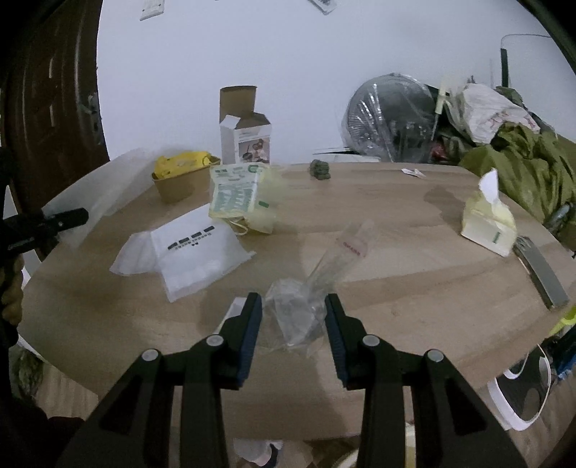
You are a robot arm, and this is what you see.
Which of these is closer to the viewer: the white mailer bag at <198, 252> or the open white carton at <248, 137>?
white mailer bag
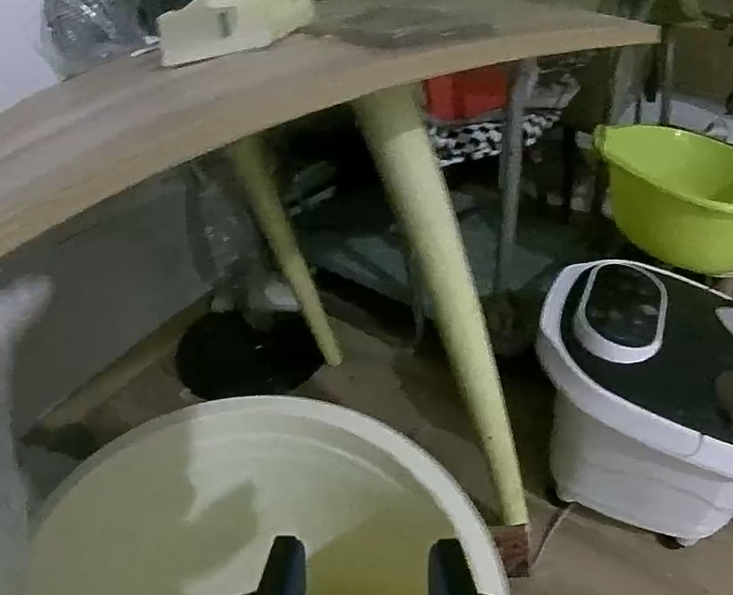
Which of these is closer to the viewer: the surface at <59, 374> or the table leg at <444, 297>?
table leg at <444, 297>
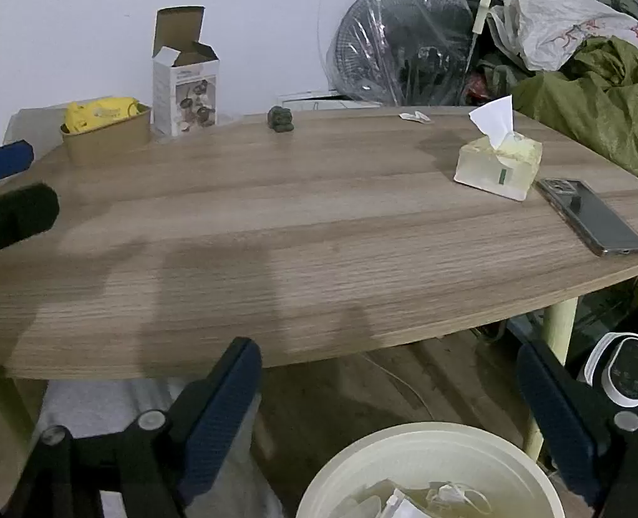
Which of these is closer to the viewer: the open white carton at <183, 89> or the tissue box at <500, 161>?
tissue box
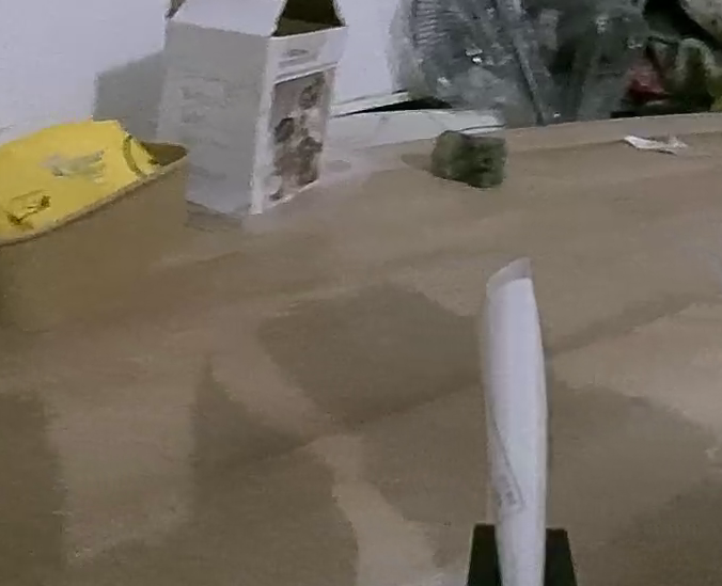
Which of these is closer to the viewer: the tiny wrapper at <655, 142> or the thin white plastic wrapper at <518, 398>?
thin white plastic wrapper
